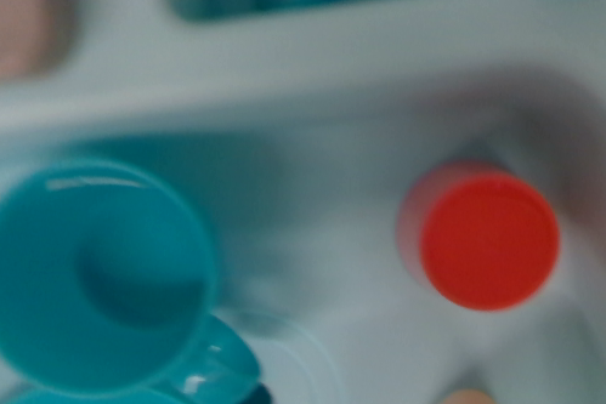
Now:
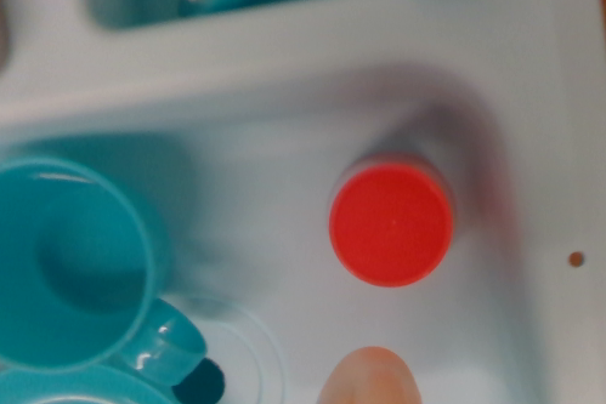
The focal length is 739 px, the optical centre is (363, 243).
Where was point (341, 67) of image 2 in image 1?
[444, 67]
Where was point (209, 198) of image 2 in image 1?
[265, 207]
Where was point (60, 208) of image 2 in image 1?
[103, 214]
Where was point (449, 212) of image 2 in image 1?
[556, 232]
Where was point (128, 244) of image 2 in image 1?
[175, 255]
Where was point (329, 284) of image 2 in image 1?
[392, 304]
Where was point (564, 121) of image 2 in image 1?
out of view
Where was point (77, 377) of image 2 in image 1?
[116, 400]
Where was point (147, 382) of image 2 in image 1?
out of view
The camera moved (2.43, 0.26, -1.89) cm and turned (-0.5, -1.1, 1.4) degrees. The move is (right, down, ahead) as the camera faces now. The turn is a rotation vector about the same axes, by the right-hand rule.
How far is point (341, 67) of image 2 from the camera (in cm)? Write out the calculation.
In image 1: (444, 67)
Lens distortion: small
Corrected for the turn = (444, 67) rotated by (0.5, 1.1, -1.4) degrees = (454, 58)
Disparity in x = 454 - 341 = 113 px
Pixels from centre = 454 - 363 = 91 px
Depth = (focal length × move right - pixels from centre × move ahead) / disparity = (739 × 2.43 - 91 × (-1.89)) / 113 = (1795.77 - (-171.99)) / 113 = 1967.76 / 113 = 17.4 cm
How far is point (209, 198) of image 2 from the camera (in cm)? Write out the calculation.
In image 1: (265, 207)
Lens distortion: small
Corrected for the turn = (265, 207) rotated by (0.5, 1.1, -1.4) degrees = (278, 203)
Disparity in x = 278 - 209 = 69 px
Pixels from centre = 278 - 363 = -85 px
Depth = (focal length × move right - pixels from centre × move ahead) / disparity = (739 × 2.43 - (-85) × (-1.89)) / 69 = (1795.77 - 160.65) / 69 = 1635.12 / 69 = 23.7 cm
